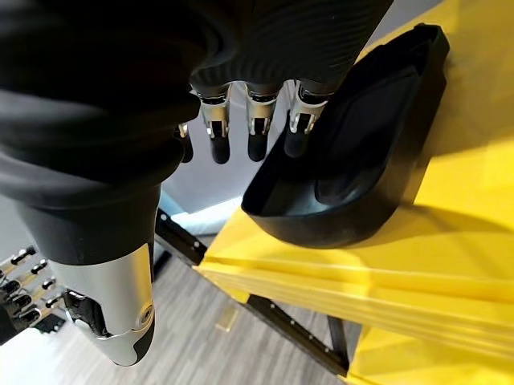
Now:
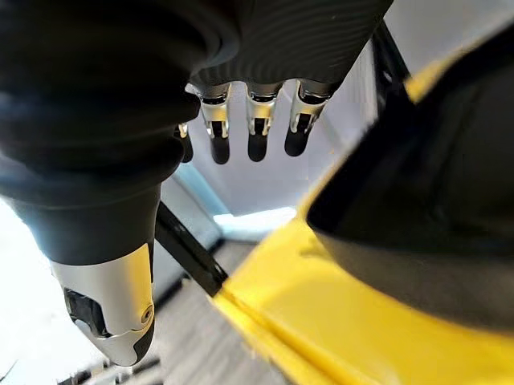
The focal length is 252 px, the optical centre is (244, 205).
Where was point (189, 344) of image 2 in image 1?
[164, 342]
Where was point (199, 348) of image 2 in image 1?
[174, 342]
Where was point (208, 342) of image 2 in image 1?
[182, 335]
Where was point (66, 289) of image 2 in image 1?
on the gripper
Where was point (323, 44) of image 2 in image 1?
on the gripper
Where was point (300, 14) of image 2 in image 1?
on the gripper
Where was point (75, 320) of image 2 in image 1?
on the gripper
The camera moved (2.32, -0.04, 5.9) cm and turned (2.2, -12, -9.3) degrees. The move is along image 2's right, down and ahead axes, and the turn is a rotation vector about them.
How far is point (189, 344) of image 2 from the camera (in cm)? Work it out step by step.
In image 1: (164, 342)
Lens distortion: small
Corrected for the turn = (164, 342) rotated by (-2.2, 12, 9.3) degrees = (197, 337)
Shift in x = 197 - 189 = 8 px, too small to triangulate
Estimated depth ≈ 107.8 cm
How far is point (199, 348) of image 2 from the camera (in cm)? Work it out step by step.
In image 1: (174, 342)
Lens distortion: small
Corrected for the turn = (174, 342) rotated by (-2.2, 12, 9.3) degrees = (206, 340)
Shift in y = 340 - 348 = -8 px, too small to triangulate
Estimated depth ≈ 101.9 cm
